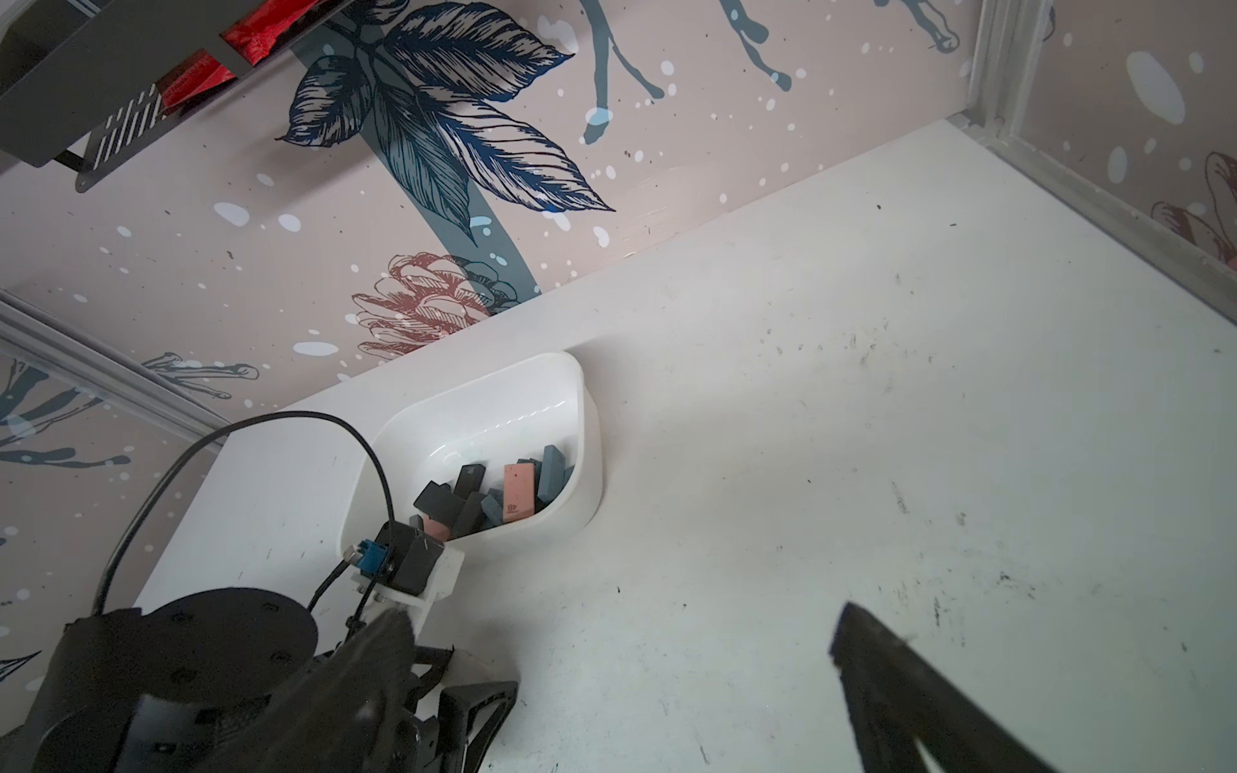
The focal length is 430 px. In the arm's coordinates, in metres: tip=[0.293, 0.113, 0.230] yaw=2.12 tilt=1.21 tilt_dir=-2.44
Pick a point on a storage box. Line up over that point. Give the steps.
Storage box: at (582, 428)
Going straight down, the gripper lands at: (765, 726)
Error right in the image ≈ -0.097 m
Error up in the image ≈ 0.175 m
Image right, in the arm's axes = (cos(yaw), sin(yaw)) = (cos(2.12), sin(2.12)) = (-0.522, 0.853)
Image up, in the arm's axes = (-sin(yaw), cos(yaw)) = (-0.853, -0.522)
Move = error right × image right + error up × image up = -0.097 × (-0.522, 0.853) + 0.175 × (-0.853, -0.522) = (-0.099, -0.174) m
Goal = tip + move = (0.293, 0.113) + (-0.099, -0.174) = (0.194, -0.061) m
Length of the move = √((-0.099)² + (-0.174)²) = 0.200 m
Lined up already (within 0.02 m)? 0.200 ≥ 0.02, so no
